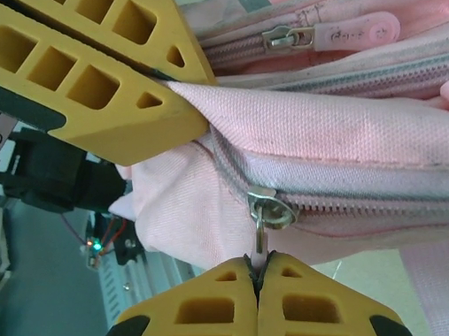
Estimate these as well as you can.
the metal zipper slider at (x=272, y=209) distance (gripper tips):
1.9 cm.
